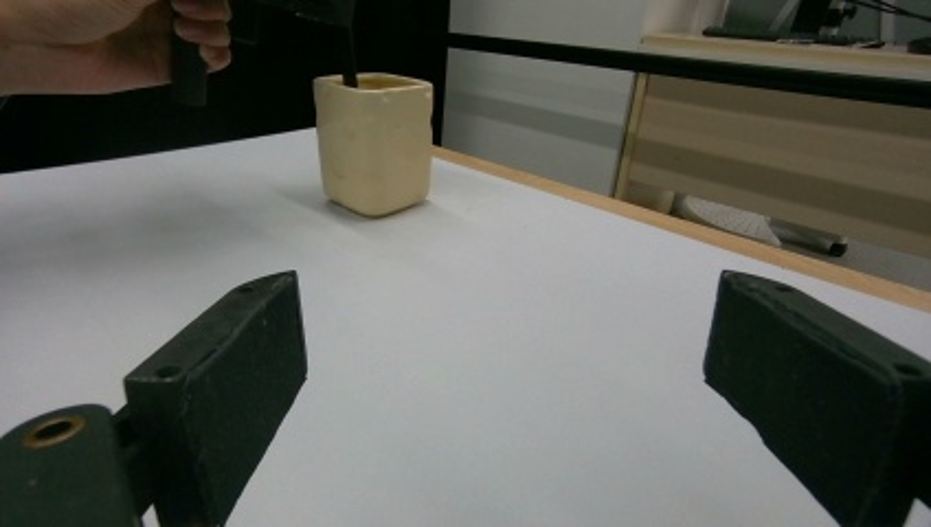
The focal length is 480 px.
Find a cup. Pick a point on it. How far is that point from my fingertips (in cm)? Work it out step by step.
Where the fingertips would meet: pixel (501, 299), depth ≈ 11.2 cm
Cup: pixel (374, 115), depth ≈ 37.5 cm
Forward = object depth − fingertip depth = 37.5 − 11.2 = 26.3 cm
Right of the fingertips ≈ -7.9 cm
Down from the fingertips ≈ -12.6 cm
Distance = √(forward² + right² + down²) = √(26.3² + (-7.9)² + (-12.6)²) = 30.2 cm
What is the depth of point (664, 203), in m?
1.948
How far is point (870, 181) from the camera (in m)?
1.137
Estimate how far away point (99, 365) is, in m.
0.242
